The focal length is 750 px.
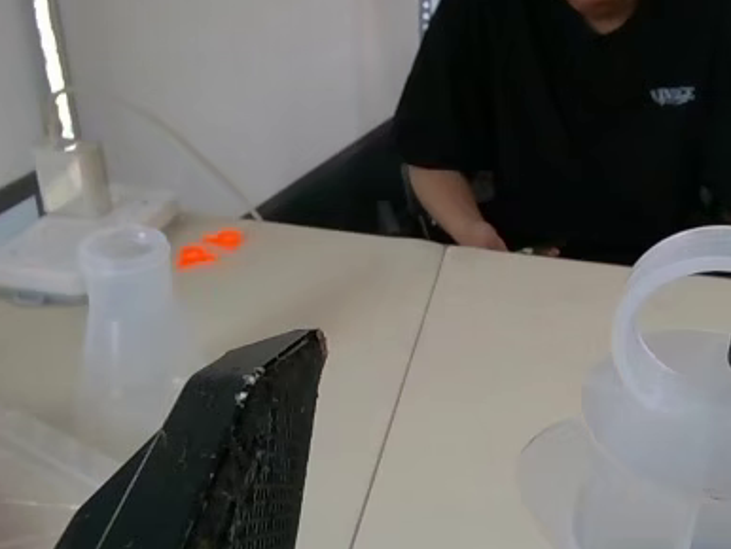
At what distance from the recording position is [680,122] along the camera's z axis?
0.866 m

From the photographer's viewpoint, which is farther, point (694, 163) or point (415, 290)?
point (694, 163)

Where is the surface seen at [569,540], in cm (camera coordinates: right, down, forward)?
(3.9, 5.1, 13.8)

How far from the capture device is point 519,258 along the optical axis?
786 mm

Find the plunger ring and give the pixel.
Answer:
[722,307]

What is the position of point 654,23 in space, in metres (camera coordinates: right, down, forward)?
(0.333, -0.292, 0.838)

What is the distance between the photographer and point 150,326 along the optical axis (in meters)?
0.459

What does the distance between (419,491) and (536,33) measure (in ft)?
2.025

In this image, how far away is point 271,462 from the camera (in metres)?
0.080

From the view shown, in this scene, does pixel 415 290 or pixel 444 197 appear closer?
pixel 415 290

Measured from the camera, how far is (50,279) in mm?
626

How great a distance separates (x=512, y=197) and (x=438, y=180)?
0.320ft

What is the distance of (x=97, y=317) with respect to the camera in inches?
17.61

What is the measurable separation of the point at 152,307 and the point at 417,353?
0.688 ft

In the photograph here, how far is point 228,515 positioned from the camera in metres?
0.068

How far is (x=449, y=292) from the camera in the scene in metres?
0.681

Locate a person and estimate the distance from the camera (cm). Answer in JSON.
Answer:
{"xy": [612, 84], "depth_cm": 85.9}

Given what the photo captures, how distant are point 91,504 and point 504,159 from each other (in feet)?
2.971

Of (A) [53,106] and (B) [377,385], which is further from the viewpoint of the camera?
(A) [53,106]
